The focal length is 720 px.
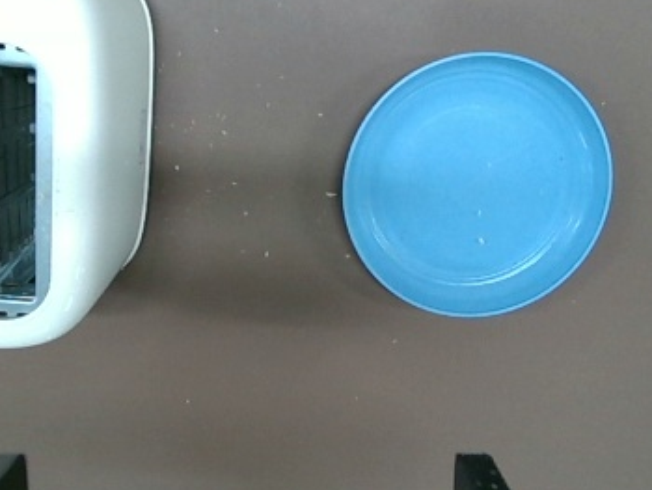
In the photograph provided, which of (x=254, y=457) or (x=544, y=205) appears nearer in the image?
(x=544, y=205)

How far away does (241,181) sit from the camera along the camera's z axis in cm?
54.2

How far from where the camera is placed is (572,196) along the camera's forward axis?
55.2cm

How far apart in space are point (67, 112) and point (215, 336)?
0.860ft

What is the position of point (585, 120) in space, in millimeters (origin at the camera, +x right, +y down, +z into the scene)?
(188, -91, 528)

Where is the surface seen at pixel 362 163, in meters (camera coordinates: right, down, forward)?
(0.026, -0.061, 0.528)

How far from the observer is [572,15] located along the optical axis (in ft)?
1.716

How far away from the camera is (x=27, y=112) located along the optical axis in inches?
16.21

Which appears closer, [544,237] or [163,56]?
[163,56]

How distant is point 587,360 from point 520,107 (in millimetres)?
219

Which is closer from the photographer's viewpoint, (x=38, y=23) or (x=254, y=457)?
(x=38, y=23)

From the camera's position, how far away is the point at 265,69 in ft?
1.702

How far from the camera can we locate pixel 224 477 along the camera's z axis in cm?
61.6

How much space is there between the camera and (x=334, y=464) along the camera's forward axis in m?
0.619

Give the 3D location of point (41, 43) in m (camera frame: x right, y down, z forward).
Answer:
(-0.143, -0.101, 0.349)

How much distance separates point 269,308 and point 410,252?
0.119 m

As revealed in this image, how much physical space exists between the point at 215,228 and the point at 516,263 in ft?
0.769

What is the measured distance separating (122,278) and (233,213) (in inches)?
4.02

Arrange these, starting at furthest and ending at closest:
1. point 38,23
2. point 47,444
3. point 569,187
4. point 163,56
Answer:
point 47,444 → point 569,187 → point 163,56 → point 38,23

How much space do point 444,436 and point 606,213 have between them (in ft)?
0.741

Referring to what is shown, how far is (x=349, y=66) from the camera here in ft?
1.714

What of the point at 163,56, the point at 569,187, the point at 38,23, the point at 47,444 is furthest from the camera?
the point at 47,444

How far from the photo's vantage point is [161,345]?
1.892ft
